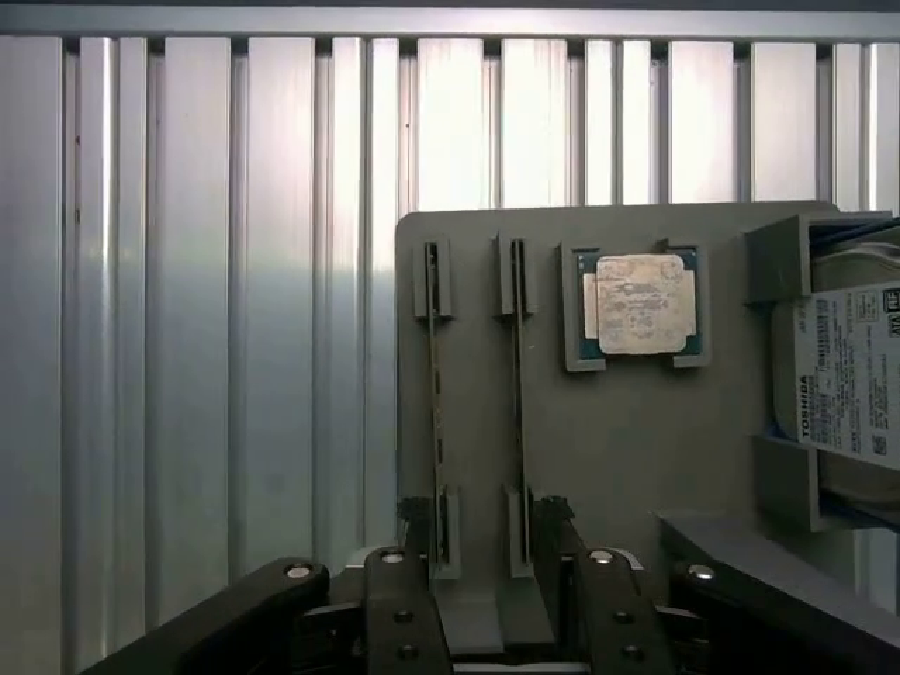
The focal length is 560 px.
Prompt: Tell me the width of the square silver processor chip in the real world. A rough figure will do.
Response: 4 centimeters

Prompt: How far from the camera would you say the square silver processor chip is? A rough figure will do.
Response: 24 centimeters

